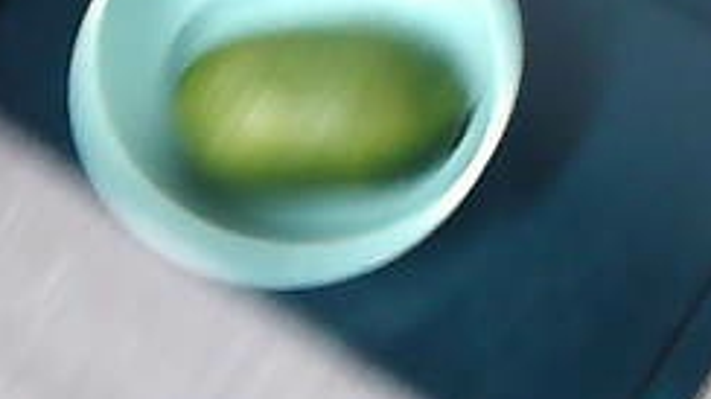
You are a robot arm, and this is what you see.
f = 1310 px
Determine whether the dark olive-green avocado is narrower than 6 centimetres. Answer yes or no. Yes.
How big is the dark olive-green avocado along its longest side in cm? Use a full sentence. At its longest, the dark olive-green avocado measures roughly 8.3 centimetres.
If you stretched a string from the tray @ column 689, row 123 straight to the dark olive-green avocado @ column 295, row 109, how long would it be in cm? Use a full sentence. Measured in 3D, the distance from the tray @ column 689, row 123 to the dark olive-green avocado @ column 295, row 109 is 12.5 centimetres.
